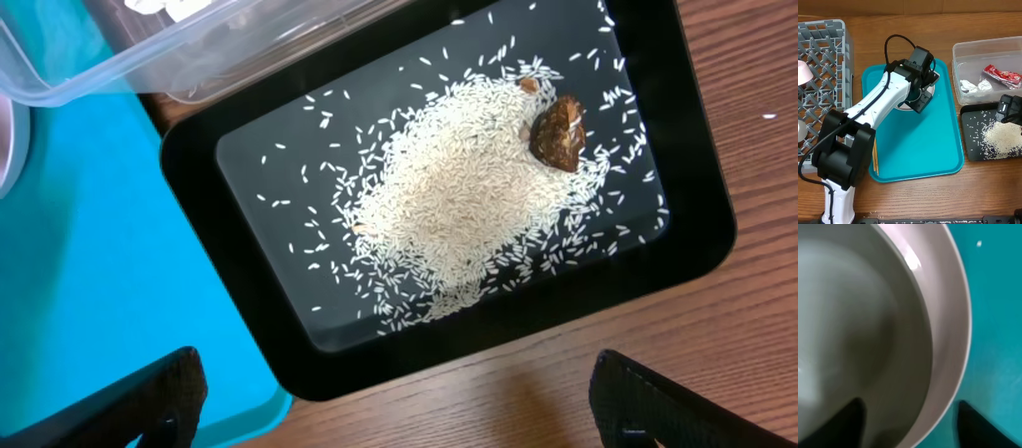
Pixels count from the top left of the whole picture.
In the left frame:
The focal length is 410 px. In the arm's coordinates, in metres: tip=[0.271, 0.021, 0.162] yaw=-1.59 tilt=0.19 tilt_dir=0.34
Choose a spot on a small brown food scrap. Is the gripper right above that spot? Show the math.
Small brown food scrap: at (529, 86)
Going straight down, the gripper lands at: (415, 213)
Offset right in the picture ≈ 0.064 m
Offset up in the picture ≈ 0.075 m
Picture right, in the arm's axes = (cos(yaw), sin(yaw)) = (cos(-1.59), sin(-1.59)) = (-0.019, -1.000)
Picture up, in the arm's axes = (-sin(yaw), cos(yaw)) = (1.000, -0.019)
Move = offset right × picture right + offset up × picture up = 0.064 × (-0.019, -1.000) + 0.075 × (1.000, -0.019) = (0.074, -0.065) m
Target = tip + move = (0.271, 0.021) + (0.074, -0.065) = (0.345, -0.044) m
Distance to move = √(0.074² + (-0.065)²) = 0.098 m
Lined up (within 0.02 m)? 0.098 ≥ 0.02, so no
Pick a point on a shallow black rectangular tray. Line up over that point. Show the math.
Shallow black rectangular tray: at (188, 187)
Going straight down, the gripper lands at: (415, 213)
Offset right in the picture ≈ -0.131 m
Offset up in the picture ≈ 0.018 m
Picture right, in the arm's axes = (cos(yaw), sin(yaw)) = (cos(-1.59), sin(-1.59)) = (-0.019, -1.000)
Picture up, in the arm's axes = (-sin(yaw), cos(yaw)) = (1.000, -0.019)
Move = offset right × picture right + offset up × picture up = -0.131 × (-0.019, -1.000) + 0.018 × (1.000, -0.019) = (0.020, 0.131) m
Target = tip + move = (0.271, 0.021) + (0.020, 0.131) = (0.291, 0.152) m
Distance to move = √(0.020² + 0.131²) = 0.133 m
Lined up already (within 0.02 m)? 0.133 ≥ 0.02, so no
